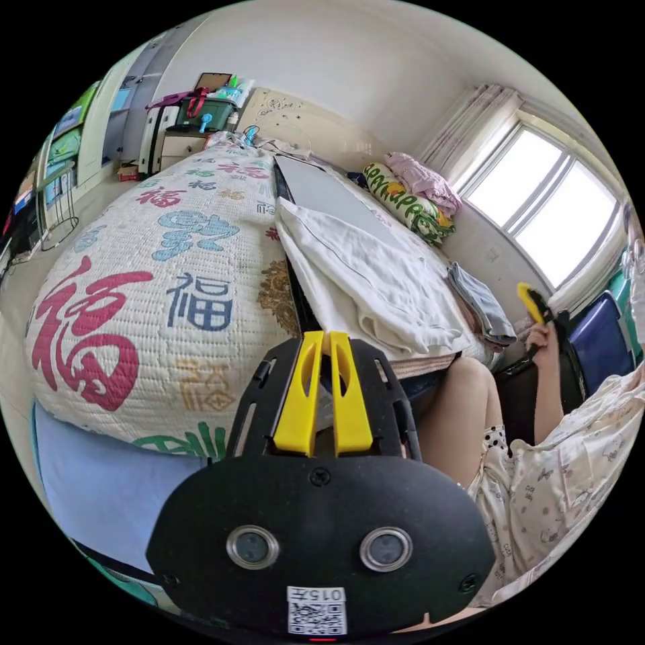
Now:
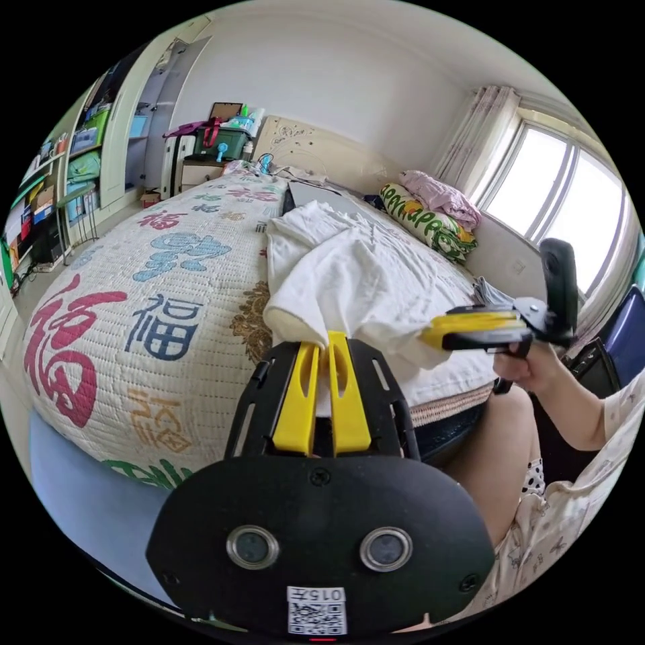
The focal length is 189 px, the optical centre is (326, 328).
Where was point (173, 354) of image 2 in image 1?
[218, 325]
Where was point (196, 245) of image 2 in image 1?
[205, 224]
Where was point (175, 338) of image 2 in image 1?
[216, 312]
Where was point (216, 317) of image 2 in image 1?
[244, 293]
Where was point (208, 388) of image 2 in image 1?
[252, 351]
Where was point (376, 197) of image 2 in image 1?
[360, 175]
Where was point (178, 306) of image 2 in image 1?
[209, 284]
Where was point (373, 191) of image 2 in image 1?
[357, 169]
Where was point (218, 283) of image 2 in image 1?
[236, 262]
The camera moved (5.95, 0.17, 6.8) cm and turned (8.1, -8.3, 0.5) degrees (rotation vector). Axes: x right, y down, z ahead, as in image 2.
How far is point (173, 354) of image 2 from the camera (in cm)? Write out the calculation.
Same point in image 1: (218, 325)
Lens distortion: too large to triangulate
Depth ≈ 16.2 cm
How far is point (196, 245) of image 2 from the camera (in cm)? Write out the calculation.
Same point in image 1: (205, 224)
Lens distortion: too large to triangulate
Depth ≈ 31.0 cm
